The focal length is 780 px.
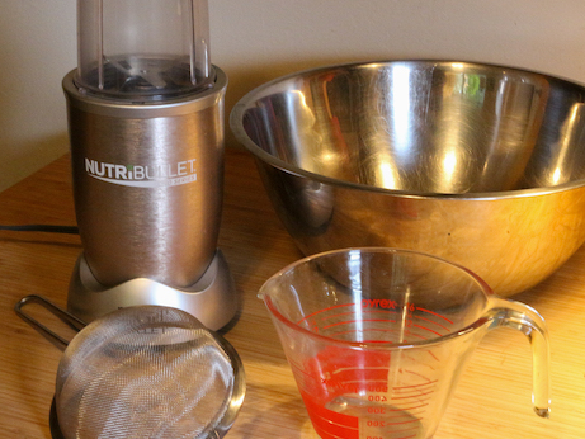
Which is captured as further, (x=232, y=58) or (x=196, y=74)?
(x=232, y=58)

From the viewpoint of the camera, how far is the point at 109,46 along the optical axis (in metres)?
0.59

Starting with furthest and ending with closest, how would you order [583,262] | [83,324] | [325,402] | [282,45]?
[282,45], [583,262], [83,324], [325,402]

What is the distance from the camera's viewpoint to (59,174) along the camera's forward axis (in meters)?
0.94

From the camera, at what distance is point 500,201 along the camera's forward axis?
575 millimetres

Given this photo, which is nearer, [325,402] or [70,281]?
[325,402]

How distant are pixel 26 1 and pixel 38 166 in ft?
0.80

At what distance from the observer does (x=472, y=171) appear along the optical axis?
825mm

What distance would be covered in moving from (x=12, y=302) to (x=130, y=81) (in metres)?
0.24

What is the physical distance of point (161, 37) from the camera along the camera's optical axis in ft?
1.95

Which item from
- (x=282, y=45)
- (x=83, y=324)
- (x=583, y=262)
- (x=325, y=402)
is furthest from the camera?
(x=282, y=45)

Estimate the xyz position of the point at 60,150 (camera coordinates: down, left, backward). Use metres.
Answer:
(-0.10, 0.34, -1.13)

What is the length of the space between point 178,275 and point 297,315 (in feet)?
0.36

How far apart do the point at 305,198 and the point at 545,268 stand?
0.20 m

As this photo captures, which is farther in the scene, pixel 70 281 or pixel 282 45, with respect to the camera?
pixel 282 45

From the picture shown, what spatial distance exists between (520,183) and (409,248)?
244 millimetres

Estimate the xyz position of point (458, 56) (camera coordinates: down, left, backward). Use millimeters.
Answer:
(-184, -187, -901)

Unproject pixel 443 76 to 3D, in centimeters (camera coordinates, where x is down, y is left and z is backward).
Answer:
(-15, -16, -83)

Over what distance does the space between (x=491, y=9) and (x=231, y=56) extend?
0.31 metres

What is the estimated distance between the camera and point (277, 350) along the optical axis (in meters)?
0.62

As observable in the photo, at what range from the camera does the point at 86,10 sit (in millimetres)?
577

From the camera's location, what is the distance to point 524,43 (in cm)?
87

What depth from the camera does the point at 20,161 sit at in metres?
1.15
